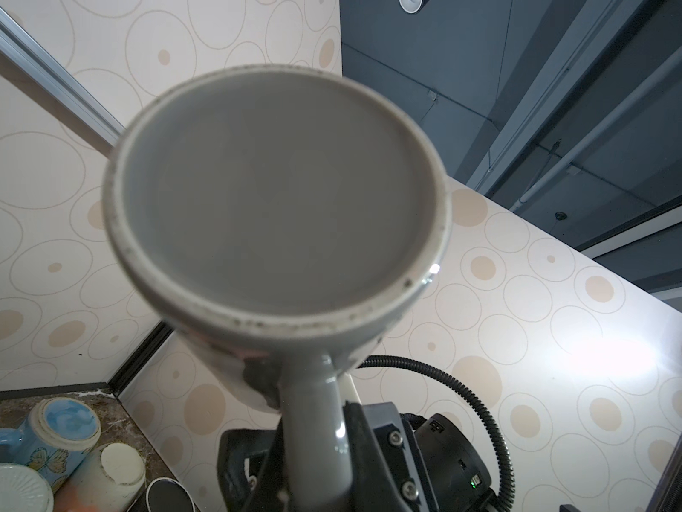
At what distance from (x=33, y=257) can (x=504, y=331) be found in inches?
35.43

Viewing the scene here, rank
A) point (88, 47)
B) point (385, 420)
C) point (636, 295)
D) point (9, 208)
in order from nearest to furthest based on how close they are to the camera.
point (385, 420) → point (88, 47) → point (9, 208) → point (636, 295)

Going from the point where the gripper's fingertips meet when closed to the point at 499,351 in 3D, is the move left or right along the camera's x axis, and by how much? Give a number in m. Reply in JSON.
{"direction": "right", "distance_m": 0.364}

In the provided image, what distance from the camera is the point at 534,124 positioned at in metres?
2.346

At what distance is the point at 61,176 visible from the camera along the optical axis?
0.369m

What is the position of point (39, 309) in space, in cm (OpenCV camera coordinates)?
(-50.7, 8.3, 44.1)

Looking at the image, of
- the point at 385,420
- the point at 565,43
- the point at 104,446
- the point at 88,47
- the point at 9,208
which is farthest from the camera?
the point at 565,43

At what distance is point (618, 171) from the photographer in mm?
2517

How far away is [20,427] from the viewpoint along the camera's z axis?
1.014ft

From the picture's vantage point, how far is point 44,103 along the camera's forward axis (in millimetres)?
315

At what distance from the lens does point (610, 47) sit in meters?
1.936

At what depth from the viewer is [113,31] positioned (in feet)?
1.083

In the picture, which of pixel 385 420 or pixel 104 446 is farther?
pixel 104 446

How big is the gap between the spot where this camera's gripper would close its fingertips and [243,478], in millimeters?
46

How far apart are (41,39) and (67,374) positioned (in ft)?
1.913

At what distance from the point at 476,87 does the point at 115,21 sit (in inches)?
118.59

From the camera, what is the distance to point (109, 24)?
324 millimetres

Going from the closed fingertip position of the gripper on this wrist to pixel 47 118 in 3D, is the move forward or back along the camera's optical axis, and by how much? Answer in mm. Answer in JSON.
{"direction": "forward", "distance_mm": 231}

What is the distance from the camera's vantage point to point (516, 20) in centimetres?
213.5

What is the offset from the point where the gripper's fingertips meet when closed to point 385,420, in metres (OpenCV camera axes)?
(0.031, 0.031, 0.061)

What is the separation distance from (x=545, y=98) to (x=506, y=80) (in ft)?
1.478

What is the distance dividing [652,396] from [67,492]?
1.032 meters

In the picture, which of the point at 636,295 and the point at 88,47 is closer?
the point at 88,47

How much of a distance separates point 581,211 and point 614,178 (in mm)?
482

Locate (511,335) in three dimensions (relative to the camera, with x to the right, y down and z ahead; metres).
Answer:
(0.388, 0.169, 0.685)

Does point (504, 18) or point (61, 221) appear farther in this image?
point (504, 18)

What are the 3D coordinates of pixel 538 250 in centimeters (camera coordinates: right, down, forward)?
(48.2, -1.3, 73.9)
